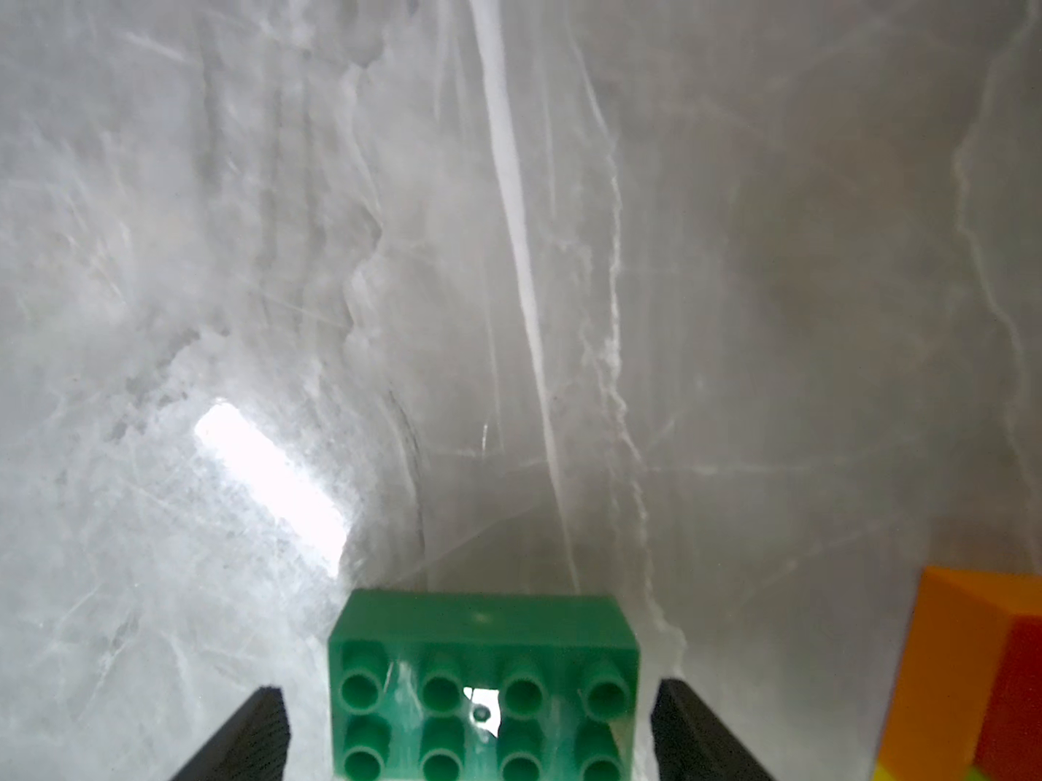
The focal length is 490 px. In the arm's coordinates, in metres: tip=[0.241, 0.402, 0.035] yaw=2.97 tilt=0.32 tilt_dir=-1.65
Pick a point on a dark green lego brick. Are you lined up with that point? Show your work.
Dark green lego brick: pixel (481, 688)
Spot straight below the gripper: (459, 706)
Offset right in the picture: about 0.005 m
Offset up in the picture: about 0.002 m
Picture right, in the arm's axes = (cos(yaw), sin(yaw)) = (cos(2.97), sin(2.97)) = (-0.985, 0.171)
Picture up, in the arm's axes = (-sin(yaw), cos(yaw)) = (-0.171, -0.985)
Move = offset right * picture right + offset up * picture up = 0.005 * (-0.985, 0.171) + 0.002 * (-0.171, -0.985) = (-0.005, -0.001) m
Goal = tip + move = (0.241, 0.402) + (-0.005, -0.001) = (0.236, 0.401) m
Length of the move = sqrt((-0.005)^2 + (-0.001)^2) = 0.005 m
Lined up (within 0.02 m)? 0.005 < 0.02, so yes
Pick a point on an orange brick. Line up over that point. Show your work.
Orange brick: pixel (967, 609)
Spot straight below the gripper: (459, 706)
Offset right in the picture: about 0.106 m
Offset up in the picture: about 0.015 m
Picture right, in the arm's axes = (cos(yaw), sin(yaw)) = (cos(2.97), sin(2.97)) = (-0.985, 0.171)
Picture up, in the arm's axes = (-sin(yaw), cos(yaw)) = (-0.171, -0.985)
Move = offset right * picture right + offset up * picture up = 0.106 * (-0.985, 0.171) + 0.015 * (-0.171, -0.985) = (-0.107, 0.003) m
Goal = tip + move = (0.241, 0.402) + (-0.107, 0.003) = (0.134, 0.405) m
Length of the move = sqrt((-0.107)^2 + 0.003^2) = 0.107 m
Already lined up (within 0.02 m)? 0.107 >= 0.02, so no
